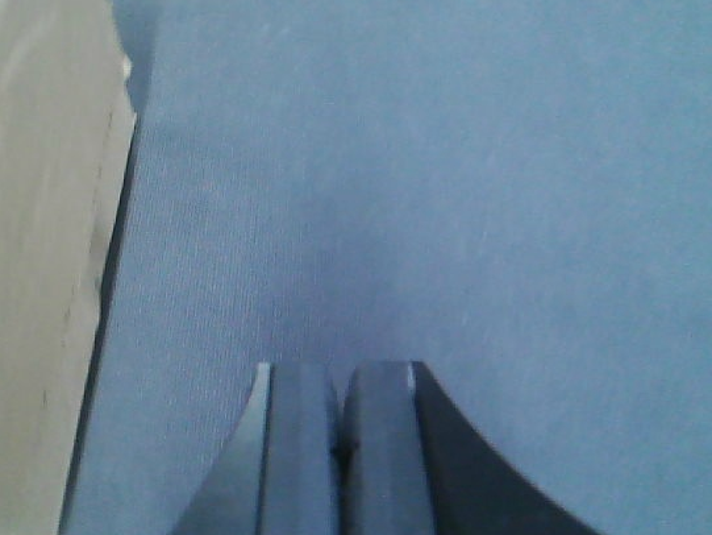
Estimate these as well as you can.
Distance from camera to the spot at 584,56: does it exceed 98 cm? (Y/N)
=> N
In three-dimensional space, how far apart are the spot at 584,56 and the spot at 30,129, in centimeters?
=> around 42.1 cm
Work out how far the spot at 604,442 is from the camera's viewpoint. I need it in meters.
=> around 0.377 m
